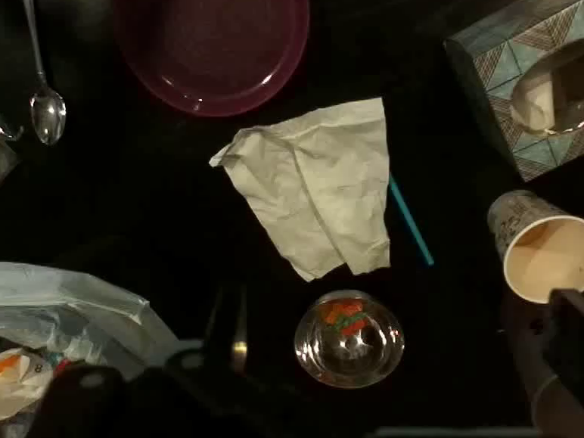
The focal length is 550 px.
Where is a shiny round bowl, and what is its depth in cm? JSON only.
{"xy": [348, 340], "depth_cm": 65.5}
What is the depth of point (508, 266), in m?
0.55
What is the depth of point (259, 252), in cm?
64.2
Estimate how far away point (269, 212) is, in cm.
62.5
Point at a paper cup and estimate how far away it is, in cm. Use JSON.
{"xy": [550, 243], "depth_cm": 59.5}
